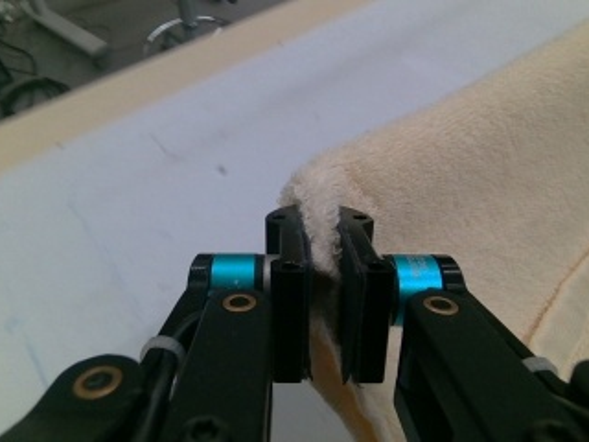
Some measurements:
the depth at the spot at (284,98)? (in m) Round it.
0.31 metres
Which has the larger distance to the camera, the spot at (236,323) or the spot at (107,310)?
The spot at (107,310)
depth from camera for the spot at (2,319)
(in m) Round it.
0.21 metres
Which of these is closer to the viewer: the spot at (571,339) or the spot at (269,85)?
The spot at (571,339)
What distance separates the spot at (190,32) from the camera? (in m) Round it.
1.22 metres
